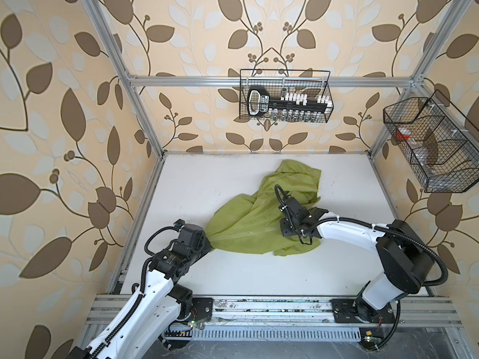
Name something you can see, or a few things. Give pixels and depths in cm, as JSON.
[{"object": "aluminium base rail", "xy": [228, 311], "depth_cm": 76.8}]
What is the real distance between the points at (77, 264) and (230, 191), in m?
0.61
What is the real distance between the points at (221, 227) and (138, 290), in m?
0.39
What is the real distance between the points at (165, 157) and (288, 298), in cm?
91.4
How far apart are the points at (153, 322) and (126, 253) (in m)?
0.47
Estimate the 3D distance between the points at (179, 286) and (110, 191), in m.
0.47
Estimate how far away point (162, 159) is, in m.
1.25
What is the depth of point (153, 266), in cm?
54.9
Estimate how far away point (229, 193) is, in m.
1.06
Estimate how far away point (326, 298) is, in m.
0.79
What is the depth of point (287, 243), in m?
0.86
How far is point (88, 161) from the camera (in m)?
0.75
